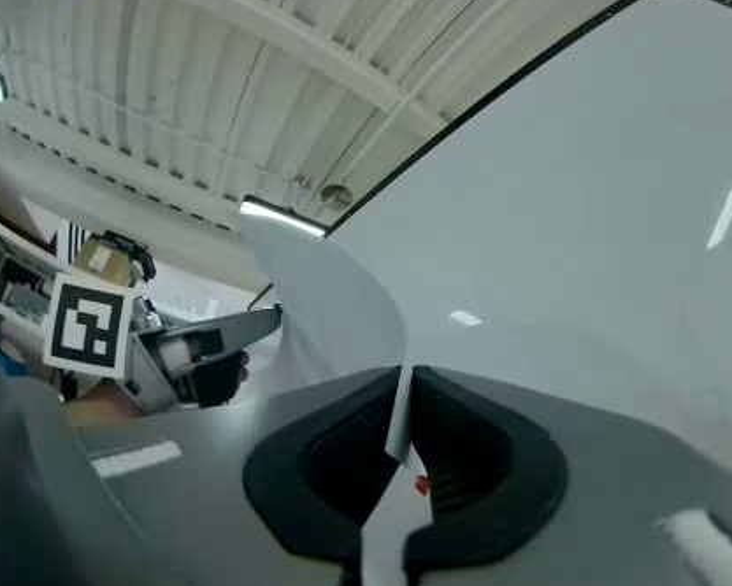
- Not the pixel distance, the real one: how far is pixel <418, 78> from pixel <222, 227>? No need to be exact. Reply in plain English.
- Close to 2274 mm.
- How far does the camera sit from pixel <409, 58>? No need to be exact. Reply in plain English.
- Estimated at 1016 mm.
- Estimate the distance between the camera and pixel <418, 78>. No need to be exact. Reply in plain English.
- The camera is 1110 mm from pixel <418, 78>.
